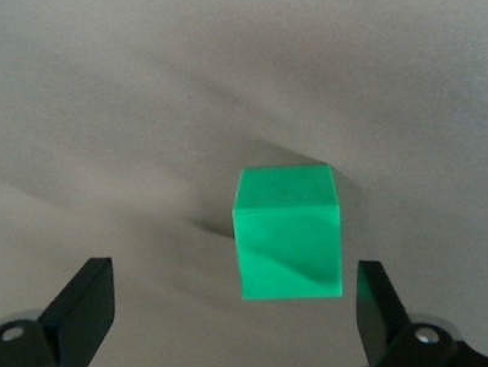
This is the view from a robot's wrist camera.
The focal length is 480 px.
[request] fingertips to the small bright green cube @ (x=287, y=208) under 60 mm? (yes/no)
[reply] yes
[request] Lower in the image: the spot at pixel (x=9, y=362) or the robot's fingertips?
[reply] the spot at pixel (x=9, y=362)
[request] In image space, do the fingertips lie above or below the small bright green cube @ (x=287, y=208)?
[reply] below
